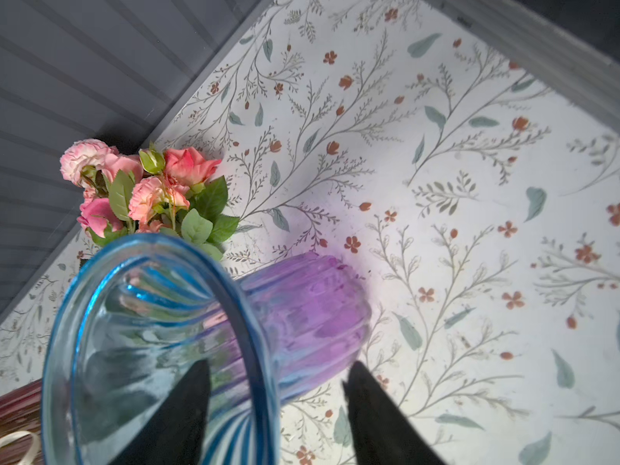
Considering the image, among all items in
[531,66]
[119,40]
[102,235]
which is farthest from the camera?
[119,40]

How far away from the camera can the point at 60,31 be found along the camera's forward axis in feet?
0.882

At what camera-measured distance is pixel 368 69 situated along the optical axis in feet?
0.990

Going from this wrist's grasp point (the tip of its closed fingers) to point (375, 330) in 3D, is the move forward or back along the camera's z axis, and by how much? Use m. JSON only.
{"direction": "forward", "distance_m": 0.172}

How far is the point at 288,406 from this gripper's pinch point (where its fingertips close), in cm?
22.7

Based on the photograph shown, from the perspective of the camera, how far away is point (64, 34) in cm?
27.3

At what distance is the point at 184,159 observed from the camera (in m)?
0.309

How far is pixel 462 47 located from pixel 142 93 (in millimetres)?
426

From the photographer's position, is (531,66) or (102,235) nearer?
(531,66)

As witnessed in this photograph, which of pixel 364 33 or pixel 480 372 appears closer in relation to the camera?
pixel 480 372

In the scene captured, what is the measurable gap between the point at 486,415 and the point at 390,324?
9.1cm

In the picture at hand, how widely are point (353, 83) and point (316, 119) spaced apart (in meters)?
0.055

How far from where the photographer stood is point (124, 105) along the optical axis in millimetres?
373

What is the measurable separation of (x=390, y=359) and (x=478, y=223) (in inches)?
5.56

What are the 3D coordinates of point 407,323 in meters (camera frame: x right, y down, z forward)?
(0.089, 0.080, 0.259)

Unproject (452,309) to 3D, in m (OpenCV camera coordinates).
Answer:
(0.125, 0.063, 0.250)

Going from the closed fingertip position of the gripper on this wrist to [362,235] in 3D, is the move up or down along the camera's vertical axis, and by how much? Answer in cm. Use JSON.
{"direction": "up", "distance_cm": 4.5}

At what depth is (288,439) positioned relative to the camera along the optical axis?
0.279 m

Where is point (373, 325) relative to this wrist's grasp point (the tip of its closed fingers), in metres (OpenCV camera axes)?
(0.073, 0.037, 0.173)

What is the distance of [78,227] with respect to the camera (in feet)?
1.516

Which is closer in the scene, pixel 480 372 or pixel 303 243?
pixel 480 372

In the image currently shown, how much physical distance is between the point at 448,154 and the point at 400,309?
14.6cm

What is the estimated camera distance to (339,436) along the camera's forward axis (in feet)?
0.868

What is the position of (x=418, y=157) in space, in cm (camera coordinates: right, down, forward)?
(10.6, -7.1, 27.4)

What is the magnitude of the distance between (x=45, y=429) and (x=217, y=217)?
0.258 meters

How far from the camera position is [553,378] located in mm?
225

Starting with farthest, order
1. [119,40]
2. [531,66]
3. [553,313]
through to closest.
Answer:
1. [119,40]
2. [531,66]
3. [553,313]
